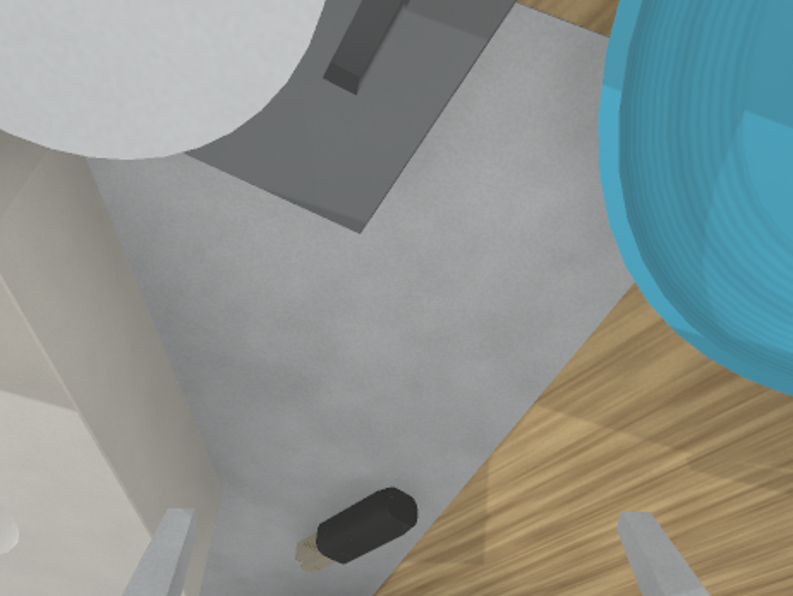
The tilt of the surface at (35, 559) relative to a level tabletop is 0°.
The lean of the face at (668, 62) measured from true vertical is 66°.
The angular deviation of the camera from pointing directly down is 43°.
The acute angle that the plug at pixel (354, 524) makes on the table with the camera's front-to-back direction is 40°.
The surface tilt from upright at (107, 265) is 0°.
